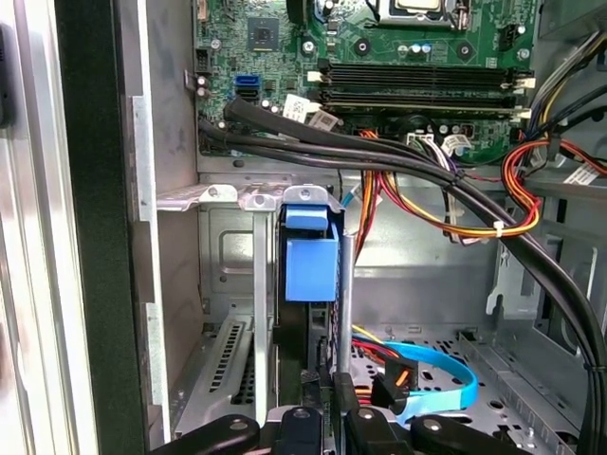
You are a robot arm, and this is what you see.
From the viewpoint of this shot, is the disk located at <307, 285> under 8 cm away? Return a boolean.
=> false
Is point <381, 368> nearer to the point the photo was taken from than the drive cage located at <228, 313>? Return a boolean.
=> true
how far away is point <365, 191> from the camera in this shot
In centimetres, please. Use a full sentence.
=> The z-distance from the camera to point <365, 191> is 23.4 cm.
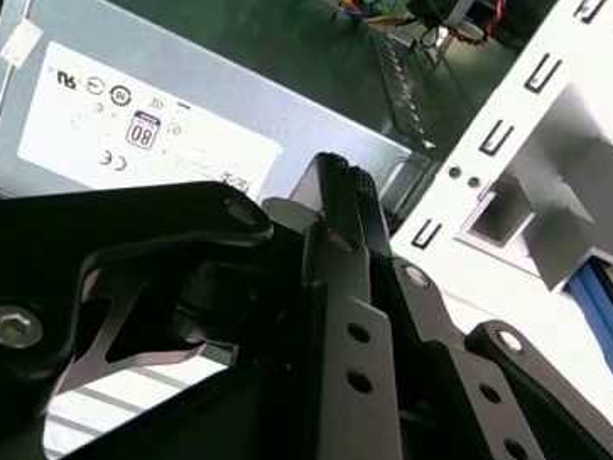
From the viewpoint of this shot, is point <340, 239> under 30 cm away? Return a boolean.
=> true
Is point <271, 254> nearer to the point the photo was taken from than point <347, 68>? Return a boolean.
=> true
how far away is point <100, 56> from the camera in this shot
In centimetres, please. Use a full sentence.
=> The z-distance from the camera to point <100, 56> is 20.1 cm.
